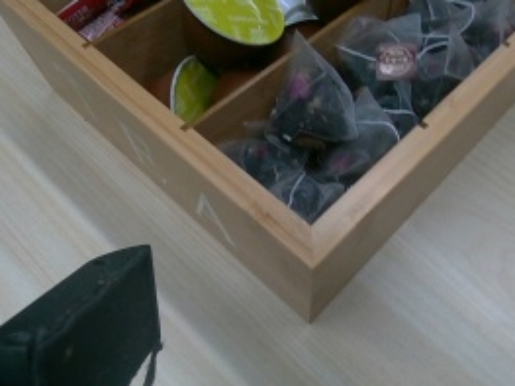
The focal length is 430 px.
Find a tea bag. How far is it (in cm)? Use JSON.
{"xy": [312, 124], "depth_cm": 19.3}
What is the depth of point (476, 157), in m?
0.264
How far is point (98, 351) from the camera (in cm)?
6.7
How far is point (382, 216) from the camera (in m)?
0.184
